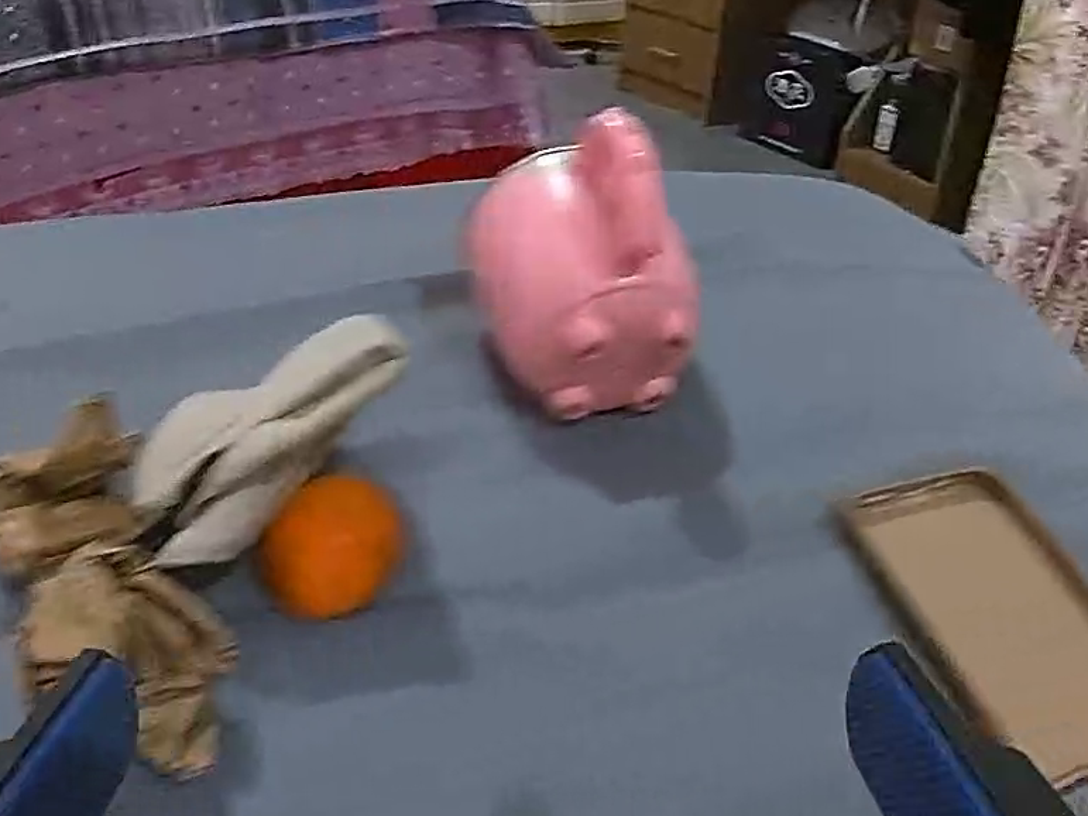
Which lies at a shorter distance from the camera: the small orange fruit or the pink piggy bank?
The closer one is the small orange fruit.
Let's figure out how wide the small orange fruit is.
Around 3.3 cm, I'd say.
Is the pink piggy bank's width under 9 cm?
Yes
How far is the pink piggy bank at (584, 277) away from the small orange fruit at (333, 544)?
Best guess: 11.3 cm.
